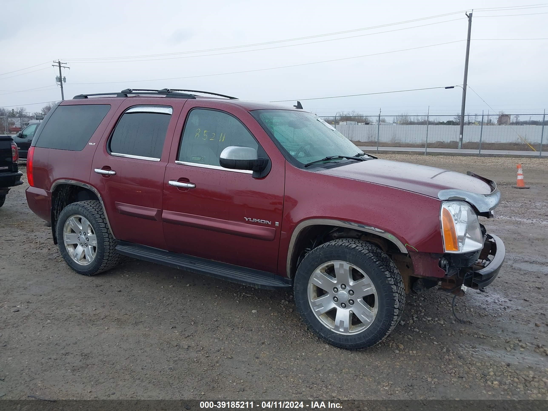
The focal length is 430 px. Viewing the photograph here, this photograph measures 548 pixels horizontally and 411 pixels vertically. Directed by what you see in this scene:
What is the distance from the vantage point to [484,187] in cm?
367

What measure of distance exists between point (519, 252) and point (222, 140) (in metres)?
4.33

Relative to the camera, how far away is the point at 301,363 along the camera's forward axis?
3.21 meters

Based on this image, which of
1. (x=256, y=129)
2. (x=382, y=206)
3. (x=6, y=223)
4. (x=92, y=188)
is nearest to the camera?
(x=382, y=206)

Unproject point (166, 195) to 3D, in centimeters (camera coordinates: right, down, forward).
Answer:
(-103, -9, 409)

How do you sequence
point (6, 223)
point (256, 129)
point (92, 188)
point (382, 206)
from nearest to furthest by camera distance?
point (382, 206) → point (256, 129) → point (92, 188) → point (6, 223)

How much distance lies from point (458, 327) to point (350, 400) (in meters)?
1.52

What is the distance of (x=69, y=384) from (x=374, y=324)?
2183 mm

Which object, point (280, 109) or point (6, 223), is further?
point (6, 223)

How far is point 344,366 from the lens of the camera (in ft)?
10.4

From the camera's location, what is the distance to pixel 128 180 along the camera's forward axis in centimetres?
433

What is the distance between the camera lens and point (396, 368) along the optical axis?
3.15 metres

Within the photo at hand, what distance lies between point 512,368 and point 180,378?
240 centimetres

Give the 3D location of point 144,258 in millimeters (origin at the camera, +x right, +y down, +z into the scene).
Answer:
(-1302, 536, 4320)

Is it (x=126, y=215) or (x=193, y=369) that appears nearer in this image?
(x=193, y=369)

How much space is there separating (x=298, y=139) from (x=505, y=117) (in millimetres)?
32592

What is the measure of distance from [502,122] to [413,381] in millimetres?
35679

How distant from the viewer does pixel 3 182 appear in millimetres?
7746

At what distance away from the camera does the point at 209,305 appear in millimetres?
4184

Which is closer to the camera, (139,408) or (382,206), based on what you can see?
(139,408)

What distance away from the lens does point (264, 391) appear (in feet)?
9.38

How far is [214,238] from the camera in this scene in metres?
3.89

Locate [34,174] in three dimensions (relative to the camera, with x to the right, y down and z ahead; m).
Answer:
(-2.88, -0.37, 5.16)
